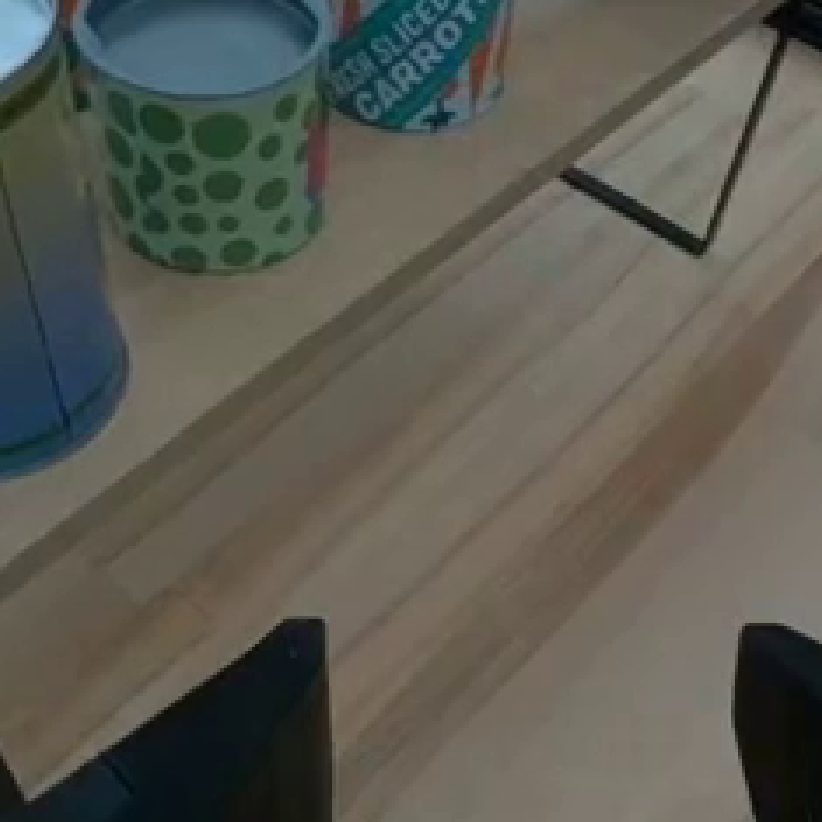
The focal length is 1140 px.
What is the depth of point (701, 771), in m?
0.397
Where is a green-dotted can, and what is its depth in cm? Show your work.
Location: (204, 26)
Edges: (99, 113), (323, 113)
Span in pixels = 323 - 99 = 224 px
Actual span ≈ 5.4 cm
Distance = focal length * actual span / span in pixels = 1140 * 5.4 / 224 = 27.5 cm
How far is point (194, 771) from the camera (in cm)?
7.2
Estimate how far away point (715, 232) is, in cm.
55.9
